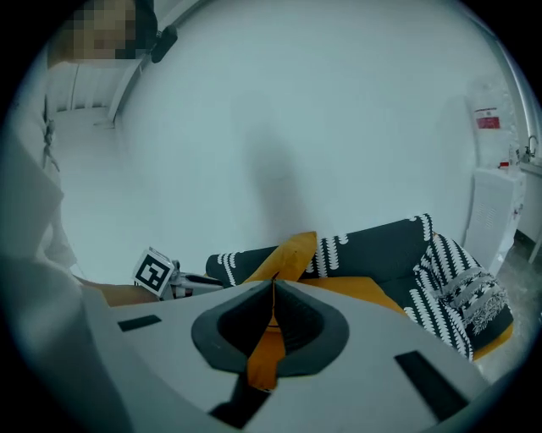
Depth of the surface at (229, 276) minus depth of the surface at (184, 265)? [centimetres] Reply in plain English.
Estimated -31.9 cm.
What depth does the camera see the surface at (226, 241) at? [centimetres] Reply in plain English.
It's about 89.2 cm away.
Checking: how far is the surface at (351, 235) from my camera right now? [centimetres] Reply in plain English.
It's roughly 59.9 cm from the lens.
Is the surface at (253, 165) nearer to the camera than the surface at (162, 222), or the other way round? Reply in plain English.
The surface at (253, 165) is closer to the camera.
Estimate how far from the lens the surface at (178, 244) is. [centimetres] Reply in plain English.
112.8 cm or so.
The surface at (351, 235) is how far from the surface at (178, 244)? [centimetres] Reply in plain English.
Around 148.4 cm, point to point.
